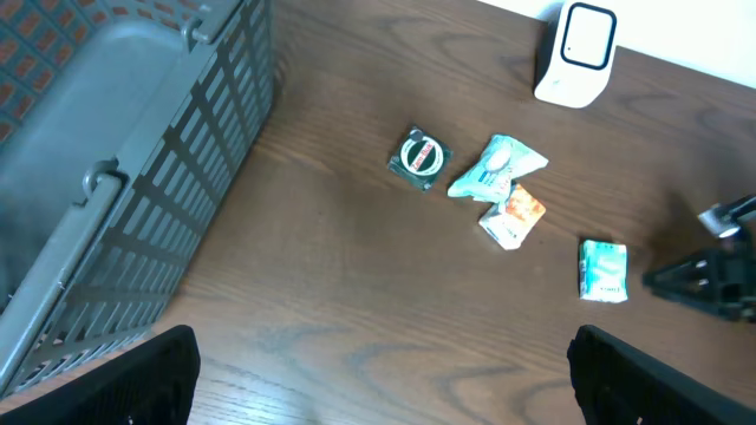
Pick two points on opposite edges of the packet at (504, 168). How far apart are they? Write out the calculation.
Physical size: about 9.7 cm
Edge pixels: (477, 200), (524, 145)
Size in the image = sqrt((524 - 477)^2 + (200 - 145)^2) = 72 px
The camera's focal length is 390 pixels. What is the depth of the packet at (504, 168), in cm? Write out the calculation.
Distance from the camera = focal length * physical size / size in the image = 390 * 9.7 / 72 = 52.5 cm
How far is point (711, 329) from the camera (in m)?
0.516
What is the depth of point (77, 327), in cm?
23.2
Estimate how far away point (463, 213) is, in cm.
51.0
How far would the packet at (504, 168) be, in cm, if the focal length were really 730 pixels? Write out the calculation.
Distance from the camera = focal length * physical size / size in the image = 730 * 9.7 / 72 = 98.3 cm
